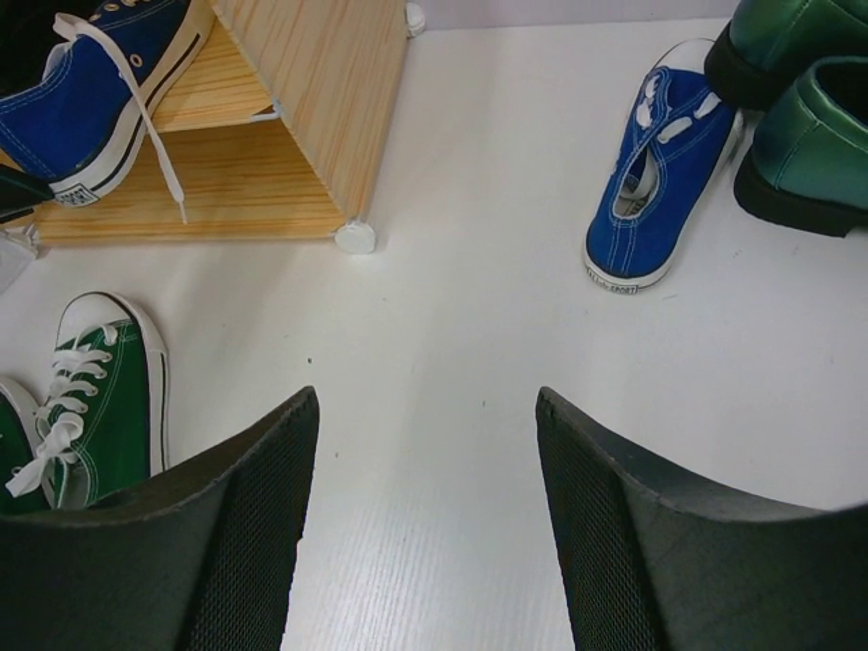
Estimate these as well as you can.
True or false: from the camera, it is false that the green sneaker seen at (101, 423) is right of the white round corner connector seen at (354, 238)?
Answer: true
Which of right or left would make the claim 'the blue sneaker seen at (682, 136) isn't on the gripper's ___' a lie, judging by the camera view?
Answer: right
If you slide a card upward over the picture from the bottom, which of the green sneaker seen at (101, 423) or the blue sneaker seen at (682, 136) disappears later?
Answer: the blue sneaker
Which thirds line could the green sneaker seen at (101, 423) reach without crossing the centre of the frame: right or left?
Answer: left
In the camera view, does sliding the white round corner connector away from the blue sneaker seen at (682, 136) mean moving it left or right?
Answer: left
